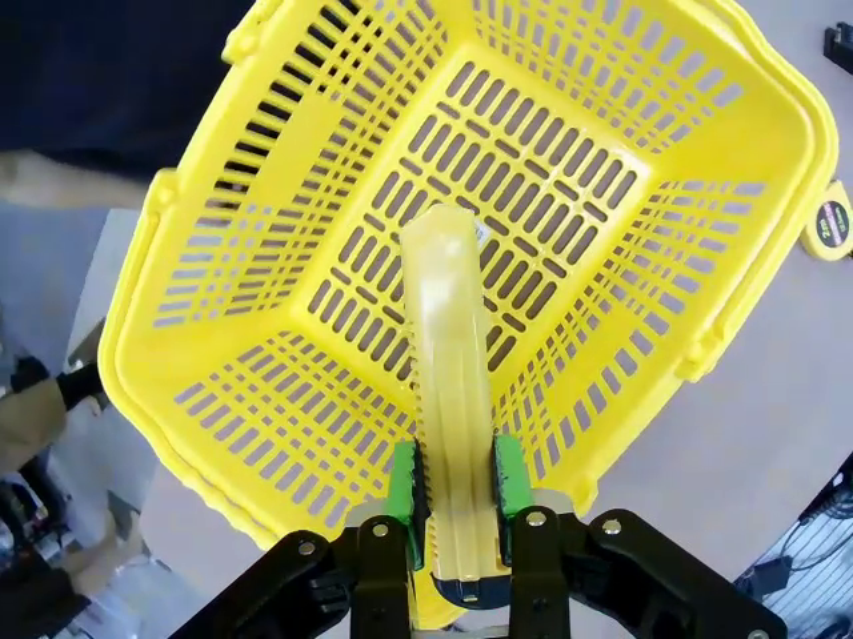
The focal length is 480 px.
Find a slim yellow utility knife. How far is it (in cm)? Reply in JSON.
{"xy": [451, 401], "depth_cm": 13.4}
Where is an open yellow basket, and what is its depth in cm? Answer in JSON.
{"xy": [268, 401], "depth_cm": 32.1}
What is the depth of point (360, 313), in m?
0.405
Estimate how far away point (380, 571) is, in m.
0.087
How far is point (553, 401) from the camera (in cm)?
27.5
